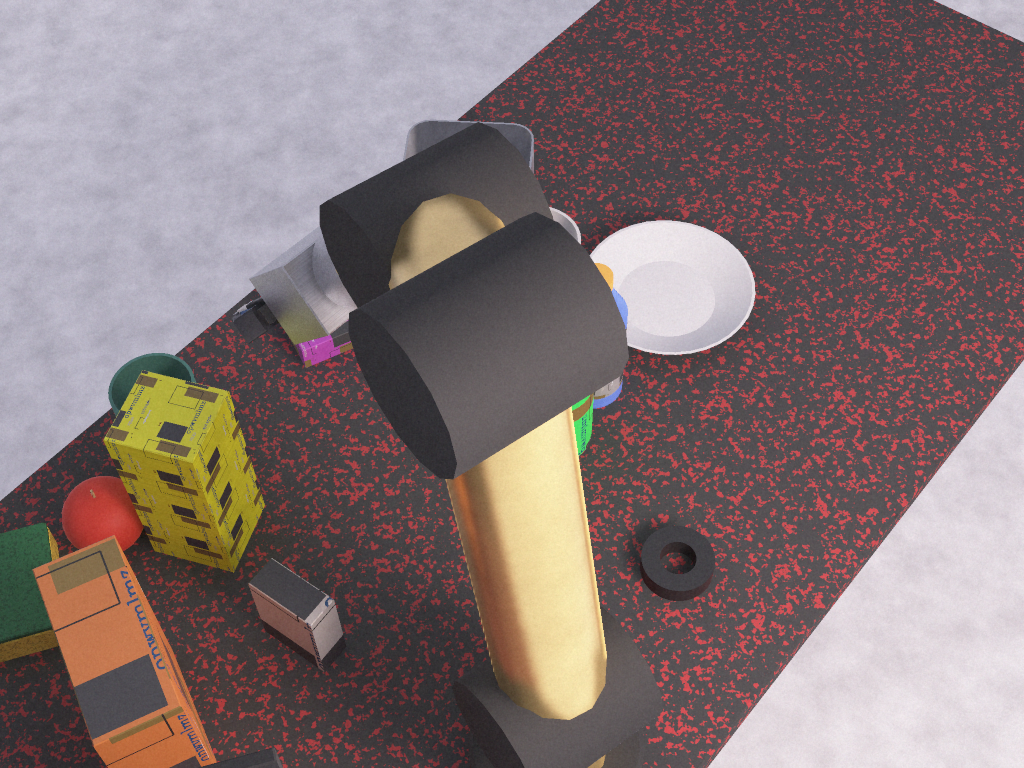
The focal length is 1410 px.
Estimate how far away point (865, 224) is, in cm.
147.8
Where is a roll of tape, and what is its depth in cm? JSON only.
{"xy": [672, 581], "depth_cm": 121.8}
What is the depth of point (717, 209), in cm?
149.4
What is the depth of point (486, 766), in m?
1.11
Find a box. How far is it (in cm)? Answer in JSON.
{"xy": [120, 662], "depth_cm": 98.4}
